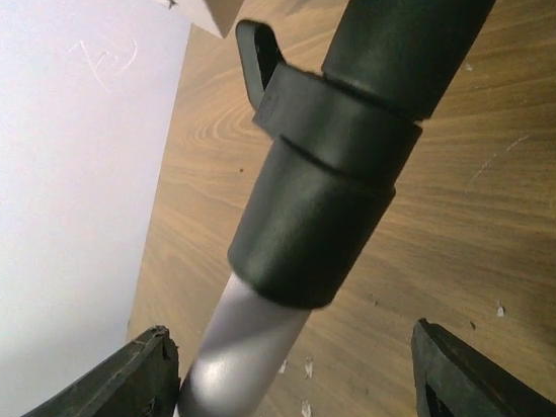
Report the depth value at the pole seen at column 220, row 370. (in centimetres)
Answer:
The pole seen at column 220, row 370 is at a depth of 8.4 centimetres.
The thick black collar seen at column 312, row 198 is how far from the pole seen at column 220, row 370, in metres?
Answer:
Measured point to point, the pole seen at column 220, row 370 and the thick black collar seen at column 312, row 198 are 0.043 metres apart.
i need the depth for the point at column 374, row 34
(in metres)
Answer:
The depth of the point at column 374, row 34 is 0.064 metres.
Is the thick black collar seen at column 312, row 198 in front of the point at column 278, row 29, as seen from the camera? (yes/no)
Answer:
yes
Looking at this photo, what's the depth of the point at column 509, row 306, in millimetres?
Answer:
The point at column 509, row 306 has a depth from the camera of 104 millimetres.
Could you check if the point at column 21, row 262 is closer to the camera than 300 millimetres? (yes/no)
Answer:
no
